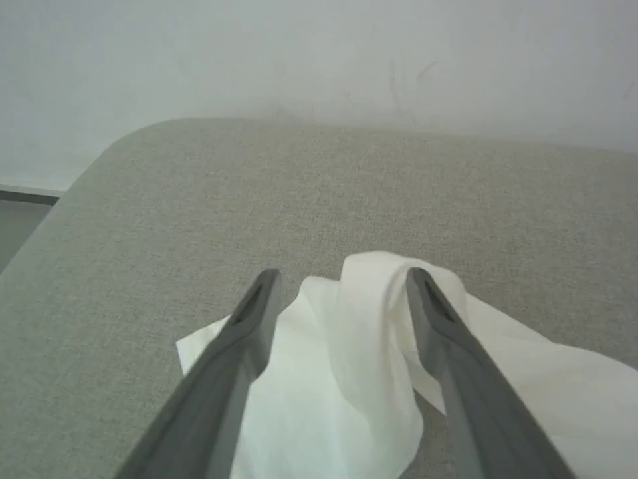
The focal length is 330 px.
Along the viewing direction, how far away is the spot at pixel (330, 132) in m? 0.338
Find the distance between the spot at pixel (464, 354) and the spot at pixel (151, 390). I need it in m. 0.186
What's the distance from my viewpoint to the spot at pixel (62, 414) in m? 0.196
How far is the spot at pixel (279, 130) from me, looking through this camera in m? 0.351
